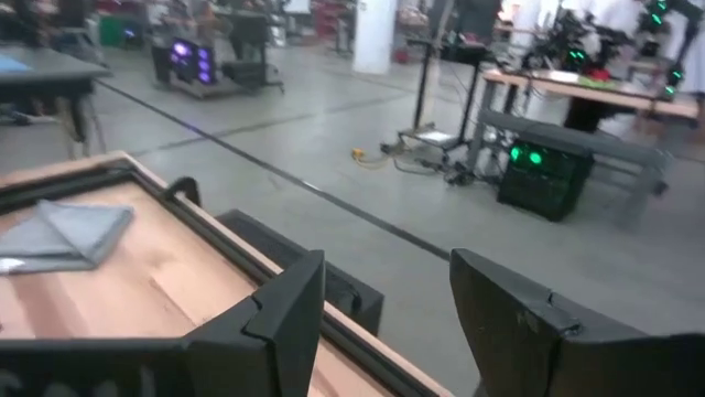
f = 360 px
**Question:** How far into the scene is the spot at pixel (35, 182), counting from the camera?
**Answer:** 66.3cm

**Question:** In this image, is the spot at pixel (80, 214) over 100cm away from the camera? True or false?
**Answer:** false

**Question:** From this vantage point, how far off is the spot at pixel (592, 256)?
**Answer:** 214.9cm

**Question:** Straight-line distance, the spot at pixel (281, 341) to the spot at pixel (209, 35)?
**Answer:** 510.4cm

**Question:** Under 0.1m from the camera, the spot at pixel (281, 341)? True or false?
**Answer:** true

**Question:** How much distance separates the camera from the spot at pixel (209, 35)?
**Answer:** 438.7cm

